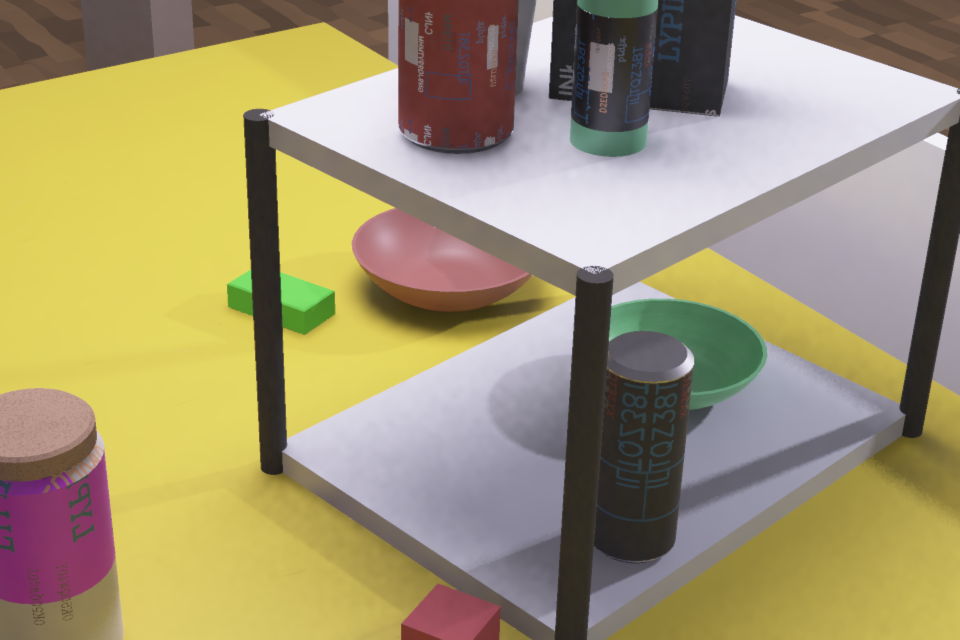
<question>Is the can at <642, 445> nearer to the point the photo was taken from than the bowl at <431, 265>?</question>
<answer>yes</answer>
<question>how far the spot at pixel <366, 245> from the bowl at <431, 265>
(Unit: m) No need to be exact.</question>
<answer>Just about 0.06 meters.</answer>
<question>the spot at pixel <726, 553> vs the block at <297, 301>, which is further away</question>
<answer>The block at <297, 301>, by depth.</answer>
